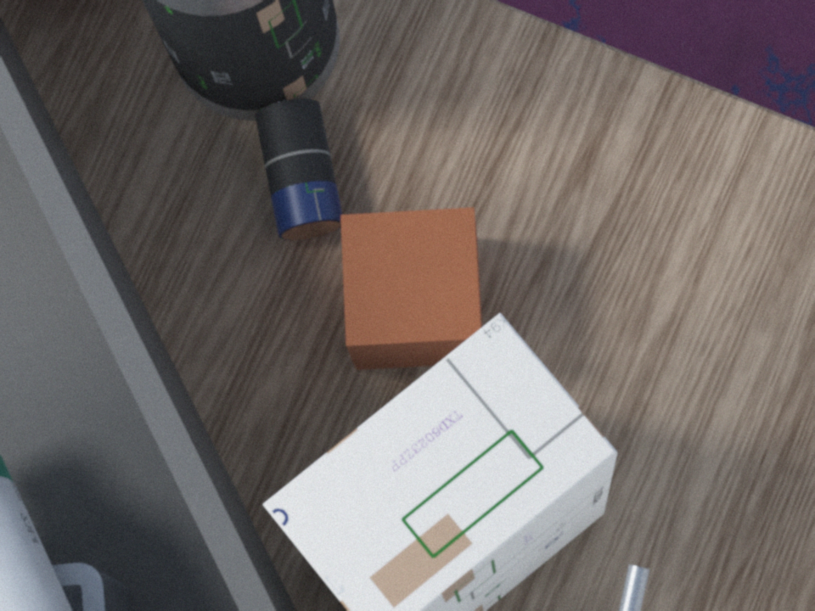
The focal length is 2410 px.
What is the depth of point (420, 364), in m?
0.931
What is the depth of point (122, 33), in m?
0.970
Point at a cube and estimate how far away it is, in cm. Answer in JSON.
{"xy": [409, 286], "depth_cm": 89.1}
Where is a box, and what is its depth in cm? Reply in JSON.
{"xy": [452, 484], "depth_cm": 76.1}
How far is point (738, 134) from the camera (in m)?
0.947
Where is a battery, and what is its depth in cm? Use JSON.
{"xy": [299, 169], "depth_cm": 92.7}
